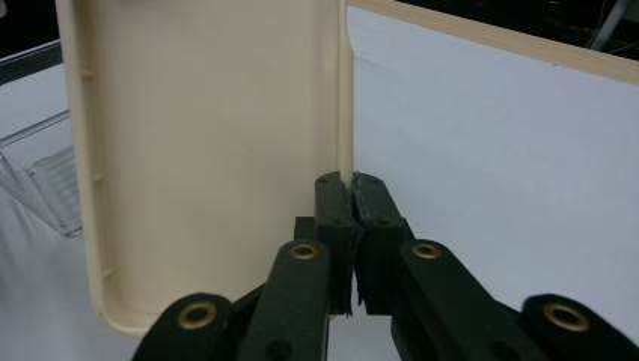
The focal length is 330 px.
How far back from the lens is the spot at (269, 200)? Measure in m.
approximately 0.148 metres
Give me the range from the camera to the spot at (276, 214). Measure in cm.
approximately 14.9 centimetres
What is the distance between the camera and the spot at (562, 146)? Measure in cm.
approximately 22.8 centimetres
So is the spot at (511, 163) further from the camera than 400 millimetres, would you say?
nope
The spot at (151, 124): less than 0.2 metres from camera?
yep
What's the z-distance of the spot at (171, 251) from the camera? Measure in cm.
approximately 14.9 centimetres
